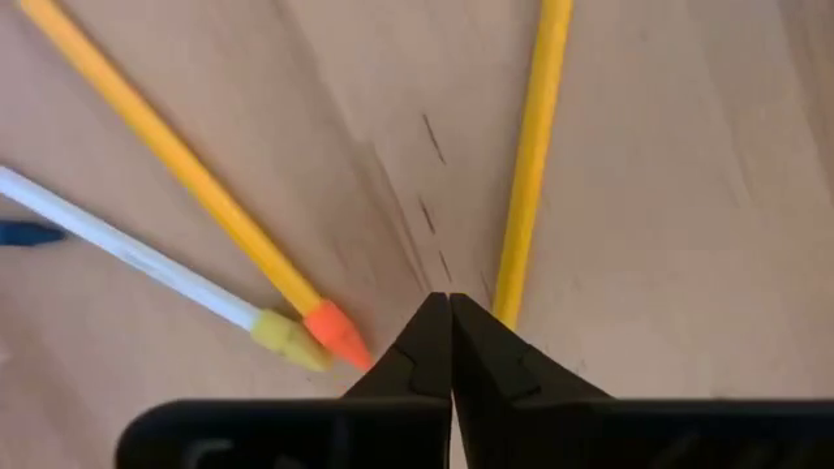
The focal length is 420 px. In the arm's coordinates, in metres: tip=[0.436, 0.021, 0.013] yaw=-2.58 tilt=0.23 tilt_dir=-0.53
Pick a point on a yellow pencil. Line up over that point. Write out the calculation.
Yellow pencil: at (528, 171)
Going straight down, the gripper lands at: (457, 289)
Gap right in the picture ≈ 0.018 m
Gap up in the picture ≈ 0.035 m
Picture right, in the arm's axes = (cos(yaw), sin(yaw)) = (cos(-2.58), sin(-2.58)) = (-0.846, -0.533)
Picture up, in the arm's axes = (-sin(yaw), cos(yaw)) = (0.533, -0.846)
Move = gap right × picture right + gap up × picture up = 0.018 × (-0.846, -0.533) + 0.035 × (0.533, -0.846) = (0.003, -0.039) m
New position = tip + move = (0.436, 0.021) + (0.003, -0.039) = (0.439, -0.018) m
Distance to move = √(0.003² + (-0.039)²) = 0.039 m
Lined up already (within 0.02 m)? 0.039 ≥ 0.02, so no
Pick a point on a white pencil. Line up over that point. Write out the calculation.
White pencil: at (132, 254)
Going straight down, the gripper lands at: (457, 289)
Gap right in the picture ≈ -0.097 m
Gap up in the picture ≈ 0.010 m
Picture right, in the arm's axes = (cos(yaw), sin(yaw)) = (cos(-2.58), sin(-2.58)) = (-0.846, -0.533)
Picture up, in the arm's axes = (-sin(yaw), cos(yaw)) = (0.533, -0.846)
Move = gap right × picture right + gap up × picture up = -0.097 × (-0.846, -0.533) + 0.010 × (0.533, -0.846) = (0.087, 0.043) m
New position = tip + move = (0.436, 0.021) + (0.087, 0.043) = (0.523, 0.064) m
Distance to move = √(0.087² + 0.043²) = 0.097 m
Lined up already (within 0.02 m)? 0.097 ≥ 0.02, so no
